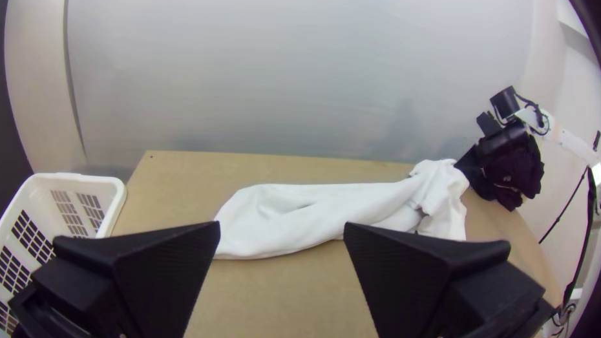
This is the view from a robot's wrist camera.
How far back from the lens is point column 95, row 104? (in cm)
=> Looks like 44.3 cm.
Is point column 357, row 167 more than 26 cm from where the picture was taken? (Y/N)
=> Y
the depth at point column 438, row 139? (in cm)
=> Looks like 74.1 cm.
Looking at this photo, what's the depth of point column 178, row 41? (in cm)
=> Close to 42.3 cm.
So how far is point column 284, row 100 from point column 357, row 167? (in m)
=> roughly 0.257 m
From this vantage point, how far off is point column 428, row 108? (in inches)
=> The camera is 25.8 in from point column 428, row 108.
